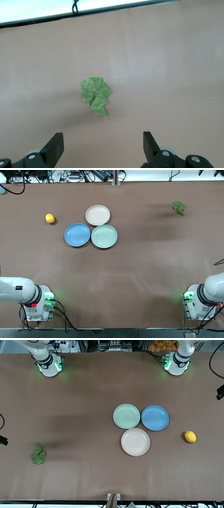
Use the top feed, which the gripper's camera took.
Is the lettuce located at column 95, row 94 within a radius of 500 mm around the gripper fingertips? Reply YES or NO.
YES
